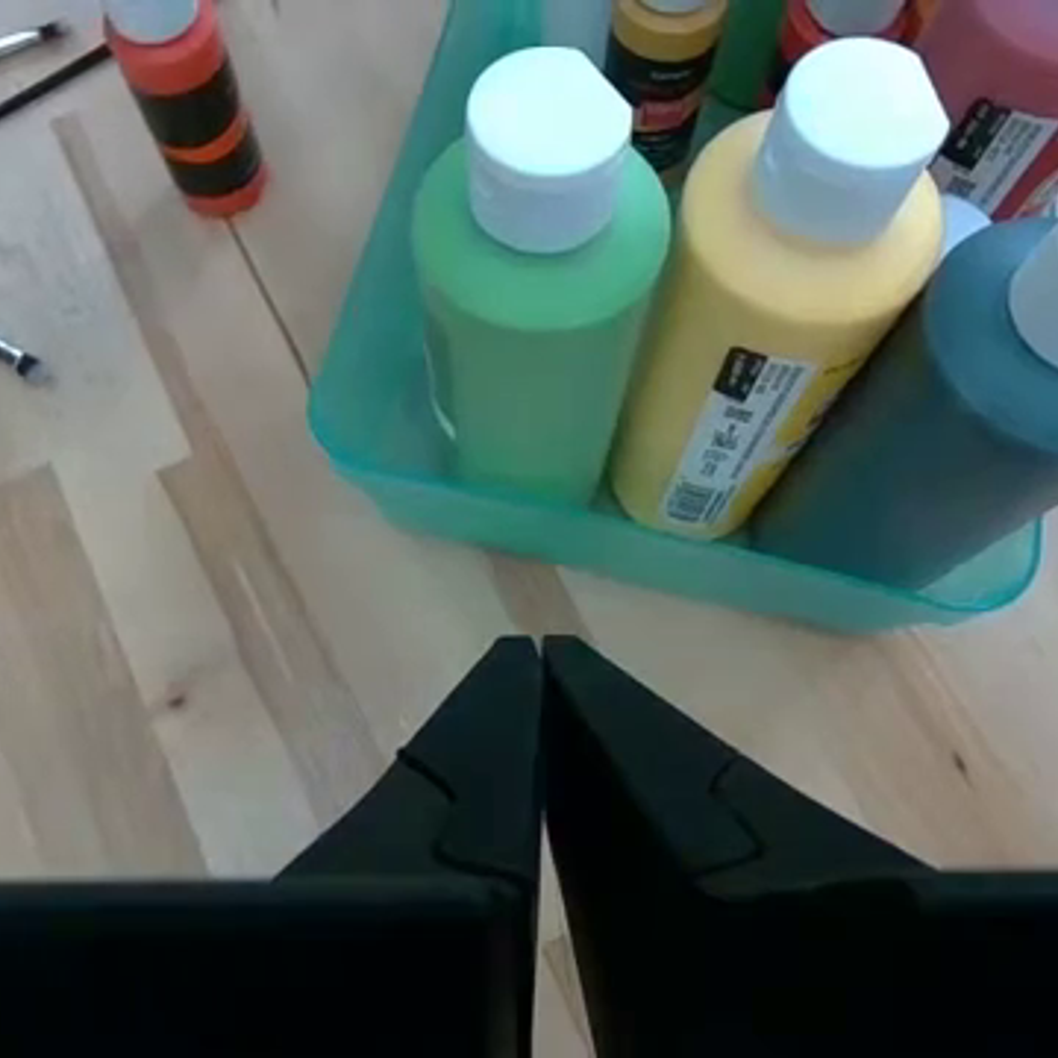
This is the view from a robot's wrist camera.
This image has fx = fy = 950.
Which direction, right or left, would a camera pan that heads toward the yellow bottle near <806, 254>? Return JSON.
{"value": "right"}
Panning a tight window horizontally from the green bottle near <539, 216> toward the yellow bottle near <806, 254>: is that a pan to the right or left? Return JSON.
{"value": "right"}
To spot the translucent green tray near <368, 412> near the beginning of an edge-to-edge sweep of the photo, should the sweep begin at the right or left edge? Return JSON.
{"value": "left"}
